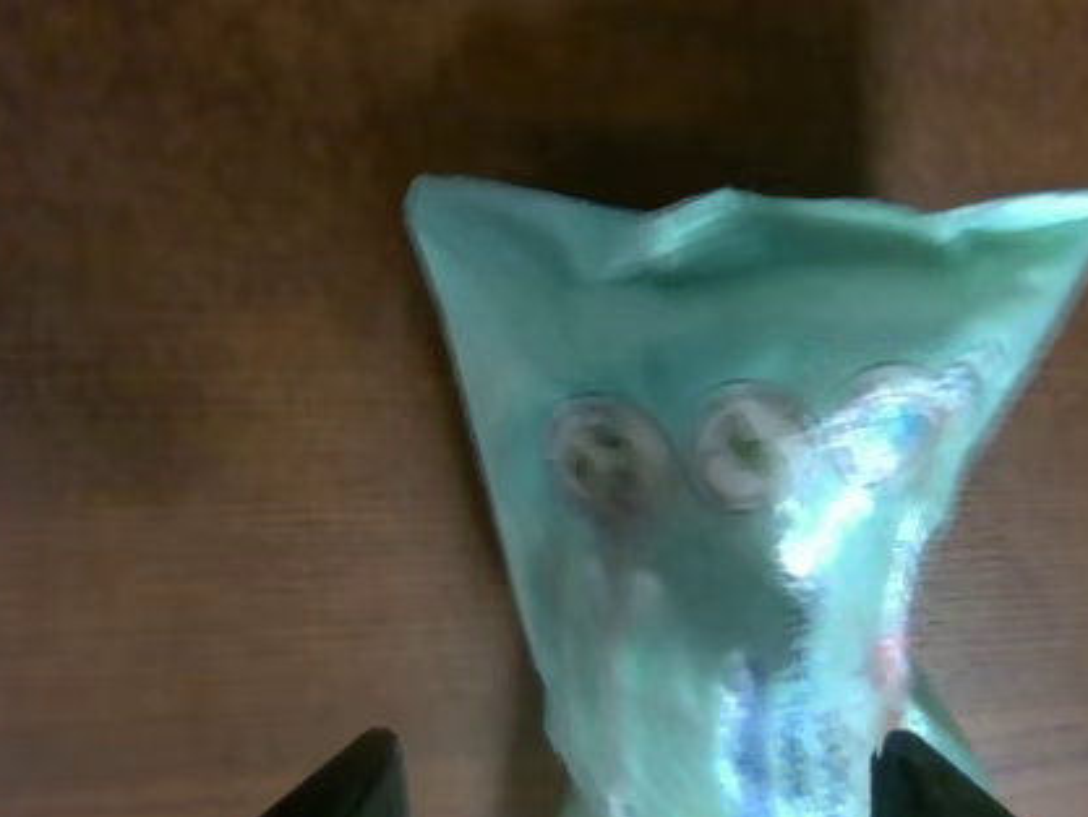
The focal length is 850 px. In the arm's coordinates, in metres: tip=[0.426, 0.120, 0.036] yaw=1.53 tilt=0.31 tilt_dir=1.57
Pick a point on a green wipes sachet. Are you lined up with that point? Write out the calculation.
Green wipes sachet: pixel (744, 356)
Where the gripper would land: (611, 741)
Error right in the picture ≈ 0.017 m
Error up in the picture ≈ 0.045 m
Picture right, in the arm's axes = (cos(yaw), sin(yaw)) = (cos(1.53), sin(1.53)) = (0.041, 0.999)
Picture up, in the arm's axes = (-sin(yaw), cos(yaw)) = (-0.999, 0.041)
Move = error right × picture right + error up × picture up = 0.017 × (0.041, 0.999) + 0.045 × (-0.999, 0.041) = (-0.044, 0.019) m
New position = tip + move = (0.426, 0.120) + (-0.044, 0.019) = (0.382, 0.139) m
Distance to move = √((-0.044)² + 0.019²) = 0.048 m
Lined up (within 0.02 m)? 0.048 ≥ 0.02, so no
